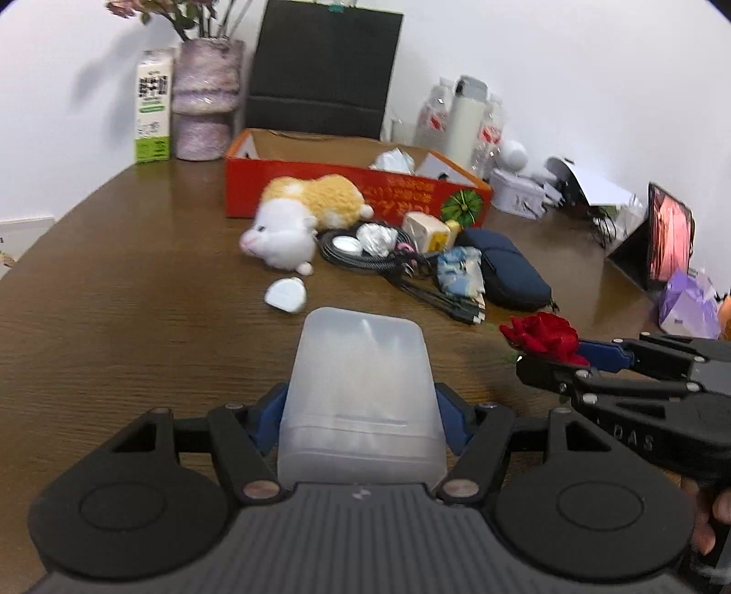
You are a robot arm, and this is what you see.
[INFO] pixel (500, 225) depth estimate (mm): 509
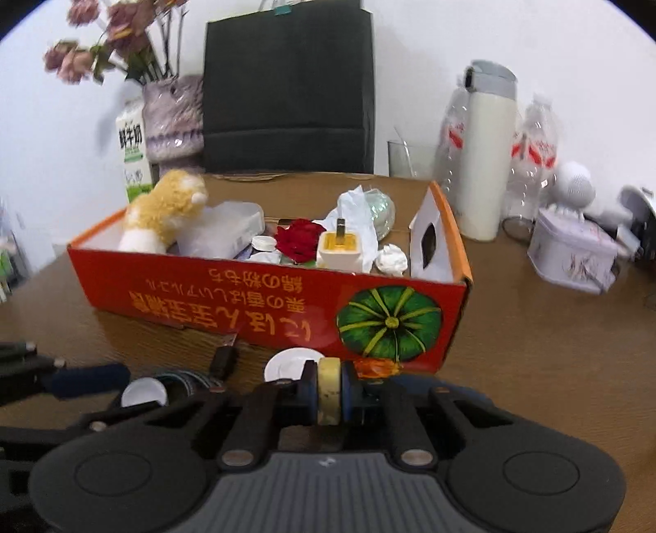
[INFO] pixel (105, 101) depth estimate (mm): 489
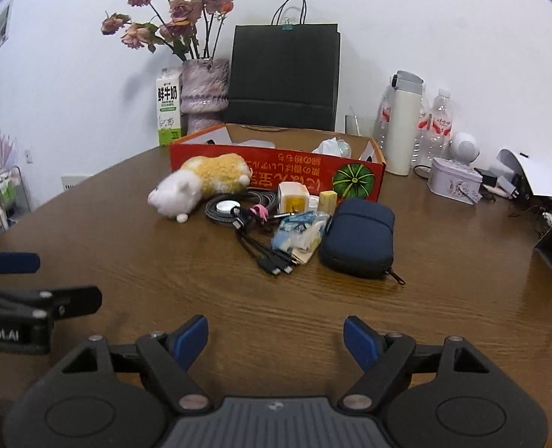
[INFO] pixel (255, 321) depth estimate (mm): 195
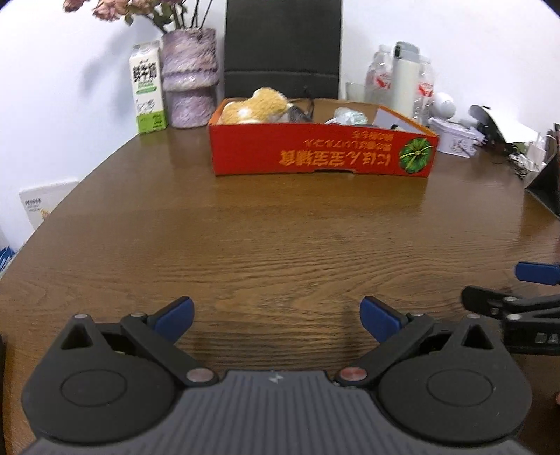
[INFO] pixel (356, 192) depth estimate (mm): 301
